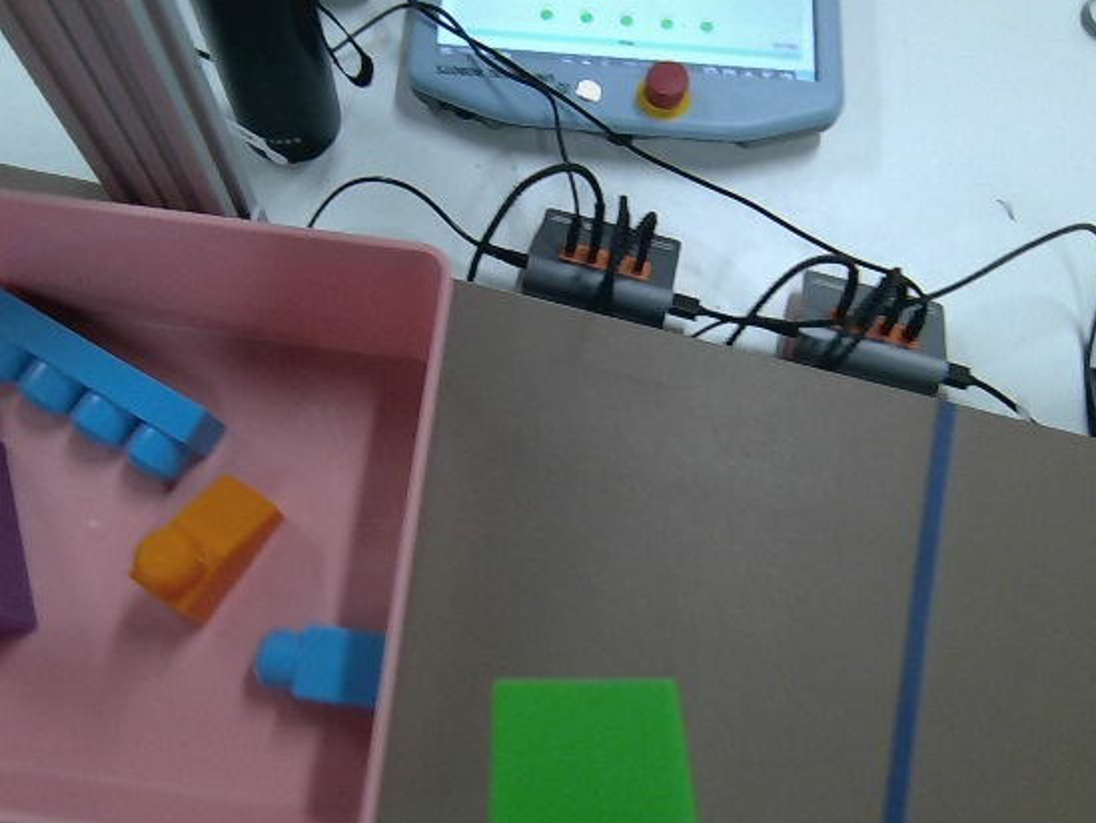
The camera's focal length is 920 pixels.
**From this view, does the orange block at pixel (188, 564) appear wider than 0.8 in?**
Yep.

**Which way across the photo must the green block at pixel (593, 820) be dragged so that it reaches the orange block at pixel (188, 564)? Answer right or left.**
left

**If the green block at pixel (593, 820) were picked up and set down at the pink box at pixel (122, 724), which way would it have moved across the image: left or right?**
left

